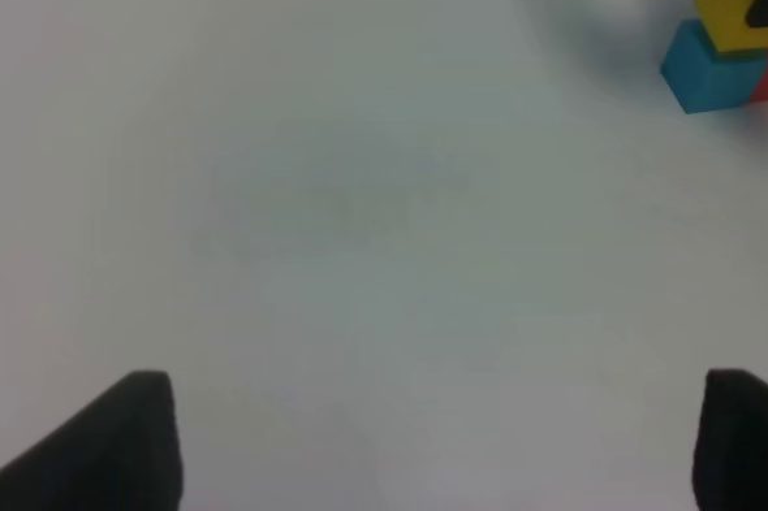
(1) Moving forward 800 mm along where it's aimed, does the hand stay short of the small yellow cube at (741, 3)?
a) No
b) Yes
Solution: a
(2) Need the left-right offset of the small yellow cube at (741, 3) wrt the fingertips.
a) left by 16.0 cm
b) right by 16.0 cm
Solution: b
